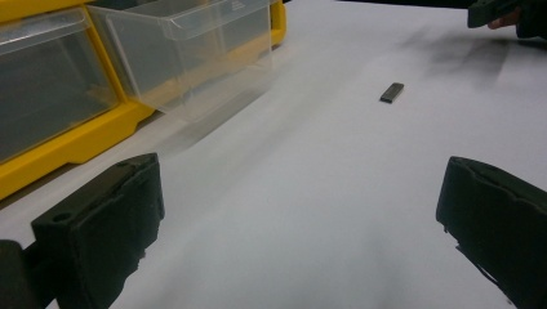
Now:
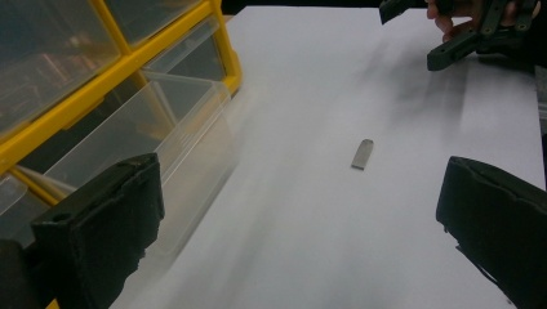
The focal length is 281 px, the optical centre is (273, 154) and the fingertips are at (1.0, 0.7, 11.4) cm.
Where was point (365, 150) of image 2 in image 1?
[395, 90]
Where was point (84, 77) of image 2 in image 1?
out of view
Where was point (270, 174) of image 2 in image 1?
[299, 98]
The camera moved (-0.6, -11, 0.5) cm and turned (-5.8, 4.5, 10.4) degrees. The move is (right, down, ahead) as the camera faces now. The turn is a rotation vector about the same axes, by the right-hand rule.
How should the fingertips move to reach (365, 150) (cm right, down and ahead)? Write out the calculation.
Match in image 1: (395, 90)
Lens distortion: small
Corrected for the turn = (395, 90) rotated by (5.8, -4.5, -10.4) degrees = (357, 42)
Disparity in y = 42 − 150 = -108 px
Pixels from centre = 42 − 154 = -112 px
Depth = (focal length × move down − pixels from centre × move ahead) / disparity = (281 × (-11) − (-112) × 0.5) / (-108) = (-3091 − (-56)) / (-108) = -3035 / (-108) = 28.1 cm
Right of the camera = (x − centre x) × depth / focal length = (365 − 273) × 28.1 / 281 = 9.2 cm
Down from the camera = (y − centre y) × depth / focal length = (150 − 154) × 28.1 / 281 = -0.4 cm
Offset = (right, down, depth) − fingertips = (9.2, -0.4, 28.1) − (1.0, 0.7, 11.4) = (8.2, -1.1, 16.7) cm
Between the fingers? no
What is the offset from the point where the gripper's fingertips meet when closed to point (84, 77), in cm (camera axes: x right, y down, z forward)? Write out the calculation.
Match in image 1: out of view, so can't triangulate
Depth ≈ 21.2 cm
Right of the camera ≈ -14.4 cm
Down from the camera ≈ -5.9 cm
Offset = (right, down, depth) − fingertips = (-14.4, -5.9, 21.2) − (1.0, 0.7, 11.4) = (-15.4, -6.6, 9.8) cm
Between the fingers? no
